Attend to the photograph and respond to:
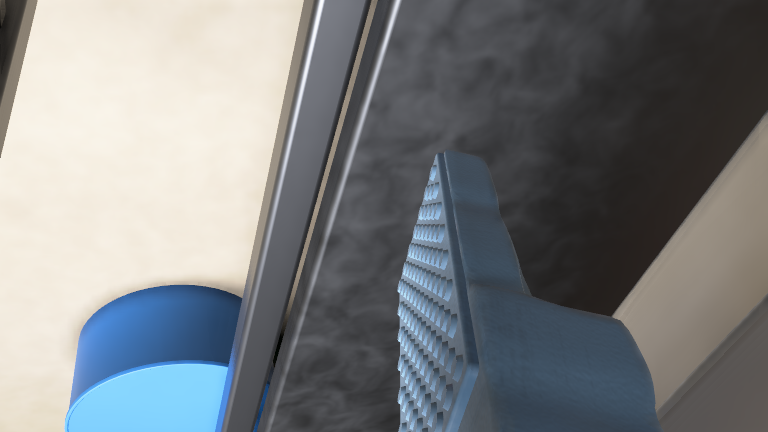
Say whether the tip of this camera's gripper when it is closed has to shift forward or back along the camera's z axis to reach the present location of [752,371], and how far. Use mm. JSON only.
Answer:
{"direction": "forward", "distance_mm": 38}

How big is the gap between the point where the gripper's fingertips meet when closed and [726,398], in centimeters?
10.6

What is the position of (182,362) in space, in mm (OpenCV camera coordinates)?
(-372, 271, 1334)

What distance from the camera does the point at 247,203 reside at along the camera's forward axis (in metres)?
1.353

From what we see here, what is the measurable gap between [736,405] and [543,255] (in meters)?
0.846

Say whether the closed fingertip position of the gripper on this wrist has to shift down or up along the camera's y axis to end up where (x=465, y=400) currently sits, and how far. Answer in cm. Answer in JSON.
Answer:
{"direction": "down", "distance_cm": 2.0}

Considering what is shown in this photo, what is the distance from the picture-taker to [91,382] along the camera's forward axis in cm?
135.0

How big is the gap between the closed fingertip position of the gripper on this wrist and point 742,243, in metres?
0.152

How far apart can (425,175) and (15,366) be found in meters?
1.150

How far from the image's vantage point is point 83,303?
1455 millimetres

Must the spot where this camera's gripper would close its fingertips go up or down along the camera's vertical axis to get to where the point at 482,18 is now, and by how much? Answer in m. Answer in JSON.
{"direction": "up", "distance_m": 0.197}

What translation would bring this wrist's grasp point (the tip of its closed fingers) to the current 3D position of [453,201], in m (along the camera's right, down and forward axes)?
(0.005, -0.003, -0.028)

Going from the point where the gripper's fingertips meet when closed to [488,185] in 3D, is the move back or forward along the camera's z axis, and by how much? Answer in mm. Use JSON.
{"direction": "back", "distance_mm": 20}

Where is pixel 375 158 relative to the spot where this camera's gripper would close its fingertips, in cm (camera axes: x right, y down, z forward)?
(-1.6, -6.6, 67.9)

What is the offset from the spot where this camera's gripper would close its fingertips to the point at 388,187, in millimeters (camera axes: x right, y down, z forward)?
(-1, -35, 717)

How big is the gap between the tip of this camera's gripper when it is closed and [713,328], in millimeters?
160

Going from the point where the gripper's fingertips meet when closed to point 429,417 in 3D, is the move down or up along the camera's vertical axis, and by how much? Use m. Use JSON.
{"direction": "down", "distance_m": 0.024}

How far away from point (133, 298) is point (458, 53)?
3.182 ft

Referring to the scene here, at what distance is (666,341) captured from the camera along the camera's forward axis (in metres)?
0.276

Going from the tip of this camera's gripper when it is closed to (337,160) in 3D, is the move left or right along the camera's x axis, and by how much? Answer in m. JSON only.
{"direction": "left", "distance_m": 0.060}
